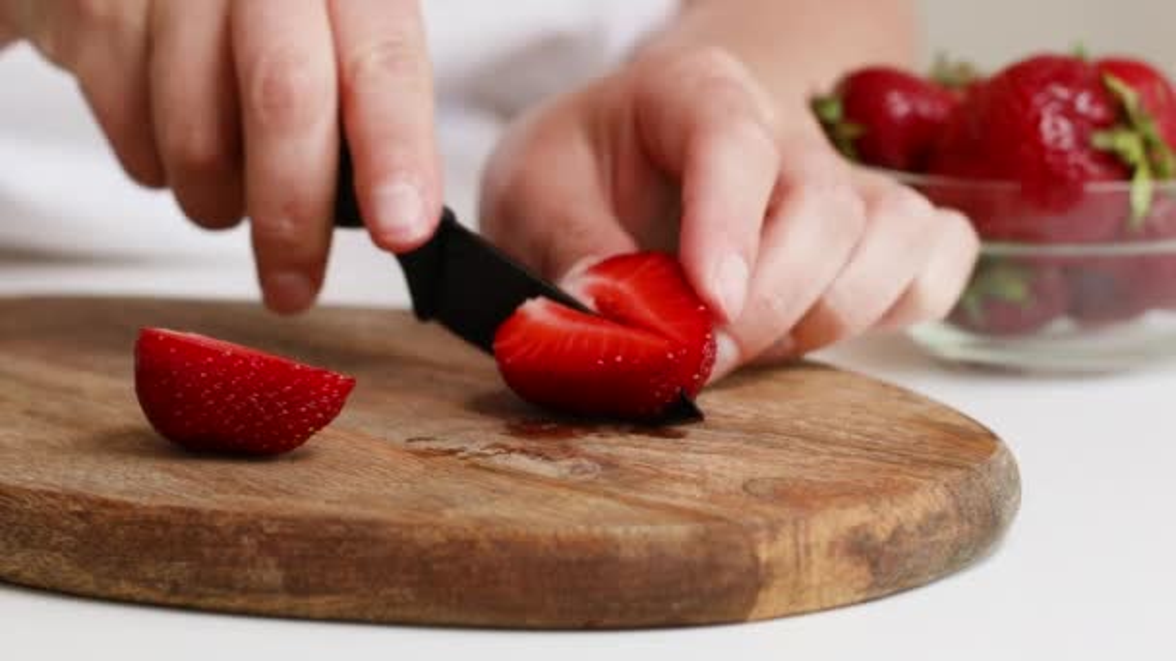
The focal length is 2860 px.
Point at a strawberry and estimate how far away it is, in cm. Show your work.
Position in the image: (612, 343)
Edges: (499, 368), (710, 319)
Apparent size = √((710 − 499)² + (368 − 319)²) = 217 px
Physical size ≈ 4.4 cm
Distance = focal length × physical size ÷ apparent size = 2860 × 4.4 ÷ 217 = 58.0 cm
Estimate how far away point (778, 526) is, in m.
0.51
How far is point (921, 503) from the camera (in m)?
0.53
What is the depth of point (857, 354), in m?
0.72
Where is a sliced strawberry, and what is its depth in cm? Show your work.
Position in the image: (231, 395)
Edges: (136, 375), (337, 414)
Apparent size = √((337 − 136)² + (414 − 375)²) = 205 px
Physical size ≈ 3.9 cm
Distance = focal length × physical size ÷ apparent size = 2860 × 3.9 ÷ 205 = 54.4 cm
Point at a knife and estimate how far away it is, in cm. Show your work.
Position in the image: (467, 281)
Edges: (335, 200), (699, 420)
Apparent size = √((699 − 335)² + (420 − 200)²) = 425 px
Physical size ≈ 9.3 cm
Distance = focal length × physical size ÷ apparent size = 2860 × 9.3 ÷ 425 = 62.6 cm
